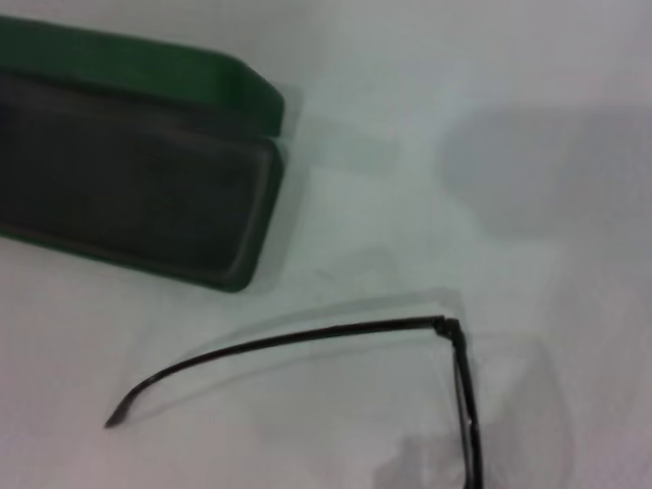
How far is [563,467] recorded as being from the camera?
239mm

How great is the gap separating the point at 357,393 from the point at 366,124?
12.0cm

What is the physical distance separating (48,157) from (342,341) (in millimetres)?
157

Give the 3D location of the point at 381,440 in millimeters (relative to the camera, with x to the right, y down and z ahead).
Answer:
(20, 78, 249)

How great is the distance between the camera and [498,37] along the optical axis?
0.282m

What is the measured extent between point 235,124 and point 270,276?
2.66 inches

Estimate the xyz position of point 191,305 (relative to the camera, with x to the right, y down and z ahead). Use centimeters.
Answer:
(-6.3, 2.6, 27.5)

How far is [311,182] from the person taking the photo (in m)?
0.282

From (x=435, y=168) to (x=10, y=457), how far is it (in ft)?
0.732

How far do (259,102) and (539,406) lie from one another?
163mm

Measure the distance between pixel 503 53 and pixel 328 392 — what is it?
0.169 m

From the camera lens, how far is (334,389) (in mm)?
256

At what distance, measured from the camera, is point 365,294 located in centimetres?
26.3

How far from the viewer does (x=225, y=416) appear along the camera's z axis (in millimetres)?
259

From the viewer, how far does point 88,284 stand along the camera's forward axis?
28.4 cm

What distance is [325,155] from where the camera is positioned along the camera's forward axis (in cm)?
28.5

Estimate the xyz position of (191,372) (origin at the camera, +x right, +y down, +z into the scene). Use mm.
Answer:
(-61, 54, 265)

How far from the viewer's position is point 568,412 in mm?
243
